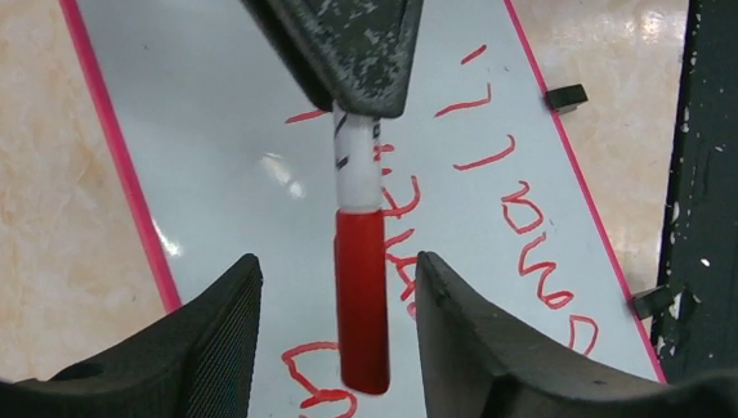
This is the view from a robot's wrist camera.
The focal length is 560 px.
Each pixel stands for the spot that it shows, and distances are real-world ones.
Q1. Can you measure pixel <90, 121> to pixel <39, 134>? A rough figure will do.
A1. 0.05 m.

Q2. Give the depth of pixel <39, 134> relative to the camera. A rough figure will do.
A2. 0.46 m.

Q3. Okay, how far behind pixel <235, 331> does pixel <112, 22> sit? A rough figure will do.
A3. 0.12 m.

